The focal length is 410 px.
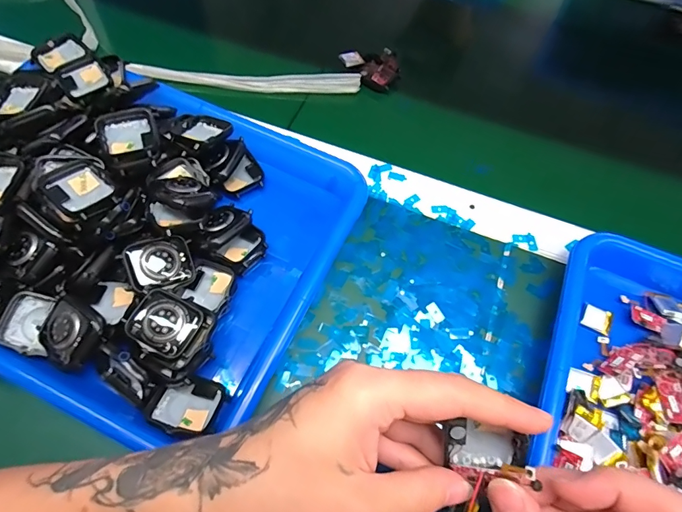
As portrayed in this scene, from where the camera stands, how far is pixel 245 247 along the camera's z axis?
31.7 cm

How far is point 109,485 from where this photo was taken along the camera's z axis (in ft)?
0.594

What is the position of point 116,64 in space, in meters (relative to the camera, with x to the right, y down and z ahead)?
(-0.196, -0.166, 0.362)

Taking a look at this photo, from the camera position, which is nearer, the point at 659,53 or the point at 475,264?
the point at 475,264

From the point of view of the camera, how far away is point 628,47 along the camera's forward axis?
0.608 m

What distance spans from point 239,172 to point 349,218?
10.9cm

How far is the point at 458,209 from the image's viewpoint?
0.363 metres

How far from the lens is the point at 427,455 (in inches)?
8.35

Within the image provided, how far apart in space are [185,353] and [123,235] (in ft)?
0.331

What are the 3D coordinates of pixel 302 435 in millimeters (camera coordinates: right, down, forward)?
(-16, 74, 171)

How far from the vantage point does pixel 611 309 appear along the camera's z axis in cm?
31.6

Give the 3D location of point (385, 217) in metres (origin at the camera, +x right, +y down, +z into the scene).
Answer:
(0.038, -0.033, 0.357)

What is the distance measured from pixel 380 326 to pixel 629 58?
0.612 metres

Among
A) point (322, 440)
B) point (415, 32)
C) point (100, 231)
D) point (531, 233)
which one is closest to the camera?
point (322, 440)

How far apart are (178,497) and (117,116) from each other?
270 mm

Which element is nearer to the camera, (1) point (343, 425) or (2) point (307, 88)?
(1) point (343, 425)

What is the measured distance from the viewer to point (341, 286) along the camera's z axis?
325mm

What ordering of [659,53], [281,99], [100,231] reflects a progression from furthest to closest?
1. [659,53]
2. [281,99]
3. [100,231]

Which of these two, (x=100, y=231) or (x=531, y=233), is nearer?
(x=100, y=231)

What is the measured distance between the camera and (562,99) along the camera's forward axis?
696mm

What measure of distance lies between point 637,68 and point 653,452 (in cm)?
60.6

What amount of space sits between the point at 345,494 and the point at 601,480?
0.105m

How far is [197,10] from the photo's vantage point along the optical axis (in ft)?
6.783
